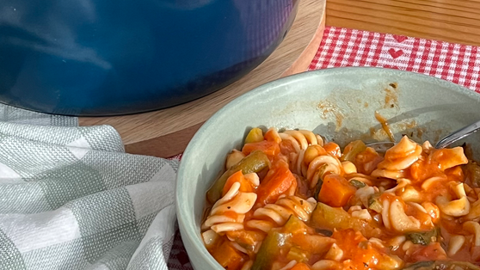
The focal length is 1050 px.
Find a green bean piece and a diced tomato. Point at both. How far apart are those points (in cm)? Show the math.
Green bean piece: pixel (243, 165), depth ≈ 44.9 cm
Diced tomato: pixel (275, 183), depth ≈ 44.2 cm
Offset in the image plane ≈ 1.6 cm
Depth offset = 44.9 − 44.2 = 0.7 cm
Straight-line distance = √(offset in the image plane² + depth offset²) = √(1.6² + 0.7²) = 1.7 cm
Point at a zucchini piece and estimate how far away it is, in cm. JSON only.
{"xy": [267, 254], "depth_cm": 41.1}
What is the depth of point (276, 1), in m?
0.493
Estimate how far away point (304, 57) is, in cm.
56.1
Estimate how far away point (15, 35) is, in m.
0.460
